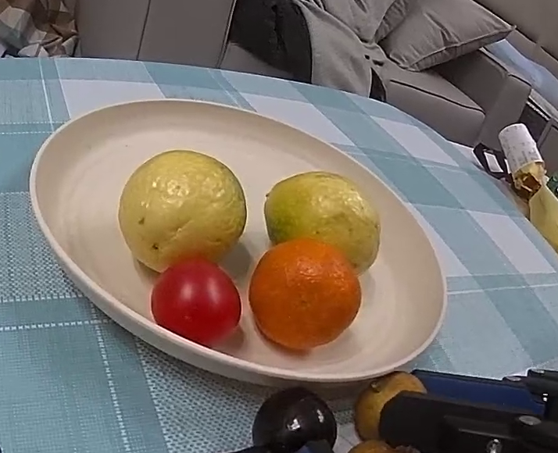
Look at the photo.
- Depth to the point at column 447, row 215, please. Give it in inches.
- 14.2 in.
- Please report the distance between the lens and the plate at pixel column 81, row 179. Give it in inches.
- It's roughly 8.4 in from the lens.
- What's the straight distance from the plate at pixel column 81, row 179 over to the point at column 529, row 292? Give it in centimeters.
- My estimate is 31.1 cm.
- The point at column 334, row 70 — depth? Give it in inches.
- Close to 41.2 in.
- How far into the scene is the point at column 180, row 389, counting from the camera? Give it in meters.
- It's about 0.155 m away.
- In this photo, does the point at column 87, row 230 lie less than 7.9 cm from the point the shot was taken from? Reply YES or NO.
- NO
